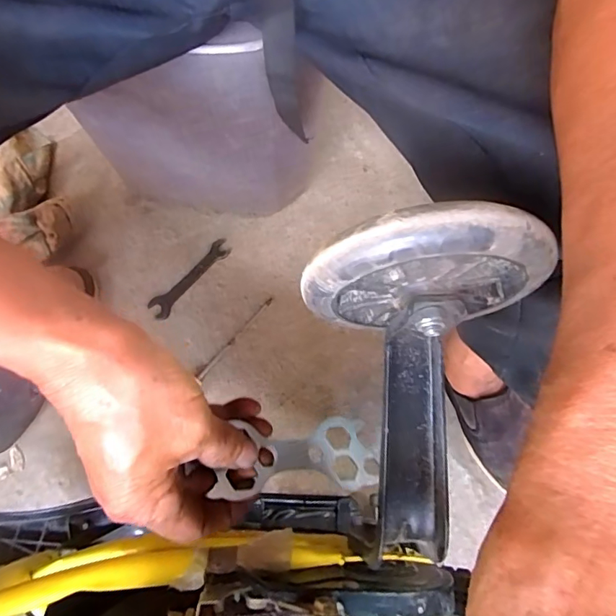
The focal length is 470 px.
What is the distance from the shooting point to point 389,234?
0.547ft

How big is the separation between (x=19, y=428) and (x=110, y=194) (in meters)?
0.348

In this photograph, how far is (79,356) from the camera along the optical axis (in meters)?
0.205

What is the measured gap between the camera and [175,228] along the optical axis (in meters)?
0.691

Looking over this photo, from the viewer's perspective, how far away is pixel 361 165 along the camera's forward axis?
720 millimetres

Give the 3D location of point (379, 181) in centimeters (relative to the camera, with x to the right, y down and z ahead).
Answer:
(10.9, -19.4, 71.3)

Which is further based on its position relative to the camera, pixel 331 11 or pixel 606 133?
pixel 331 11

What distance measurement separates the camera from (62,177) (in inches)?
27.97

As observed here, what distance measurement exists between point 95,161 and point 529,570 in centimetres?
78.3

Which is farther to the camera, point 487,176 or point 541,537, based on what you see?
point 487,176

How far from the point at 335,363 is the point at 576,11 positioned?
51.1 centimetres

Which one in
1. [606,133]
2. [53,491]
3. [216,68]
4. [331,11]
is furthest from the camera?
[53,491]

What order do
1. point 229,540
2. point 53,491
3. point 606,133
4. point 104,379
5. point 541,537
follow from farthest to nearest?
point 53,491
point 229,540
point 104,379
point 606,133
point 541,537

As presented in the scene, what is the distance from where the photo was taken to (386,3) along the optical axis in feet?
0.937

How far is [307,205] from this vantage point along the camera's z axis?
0.698 m

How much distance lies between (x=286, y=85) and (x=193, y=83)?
107 millimetres

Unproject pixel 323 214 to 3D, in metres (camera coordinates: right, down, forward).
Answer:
(0.023, -0.140, 0.698)

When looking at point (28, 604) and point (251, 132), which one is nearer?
point (28, 604)

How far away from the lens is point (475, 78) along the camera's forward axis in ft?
0.825

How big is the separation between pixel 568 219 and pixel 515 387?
0.353 metres

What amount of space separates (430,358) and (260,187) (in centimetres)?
42.3

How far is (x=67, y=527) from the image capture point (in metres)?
0.494

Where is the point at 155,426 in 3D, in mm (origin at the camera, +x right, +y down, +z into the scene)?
(-69, 53, 217)
